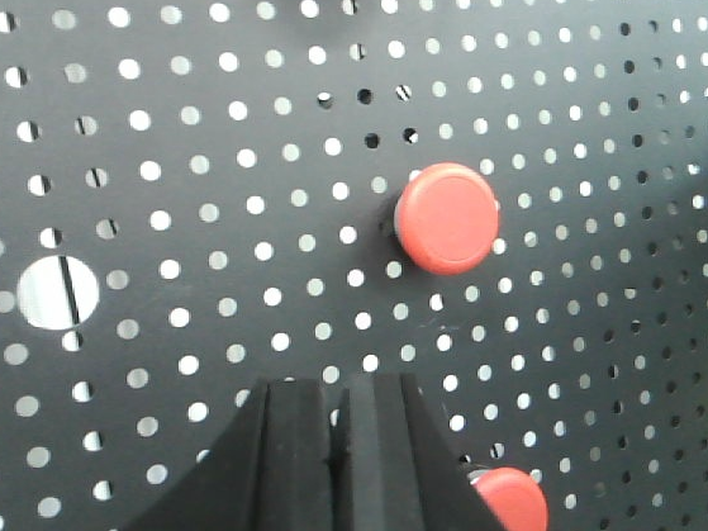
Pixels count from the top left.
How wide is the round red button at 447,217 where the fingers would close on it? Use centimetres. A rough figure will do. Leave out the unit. 4
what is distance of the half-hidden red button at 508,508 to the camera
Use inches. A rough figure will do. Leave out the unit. 9
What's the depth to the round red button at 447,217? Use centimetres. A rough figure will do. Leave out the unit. 22
